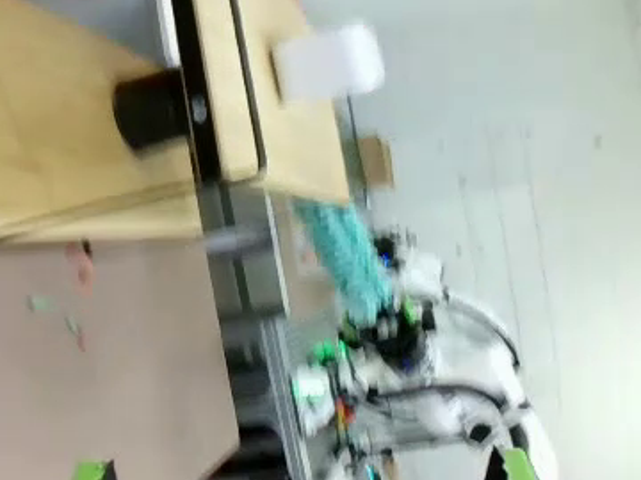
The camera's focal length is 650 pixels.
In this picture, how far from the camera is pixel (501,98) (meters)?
3.533 m
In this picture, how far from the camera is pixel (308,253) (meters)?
2.292 m
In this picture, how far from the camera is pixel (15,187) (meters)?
0.417 m
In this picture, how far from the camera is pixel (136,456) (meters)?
0.789 m
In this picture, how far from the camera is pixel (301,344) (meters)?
2.294 m
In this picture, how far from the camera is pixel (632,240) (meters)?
3.388 m
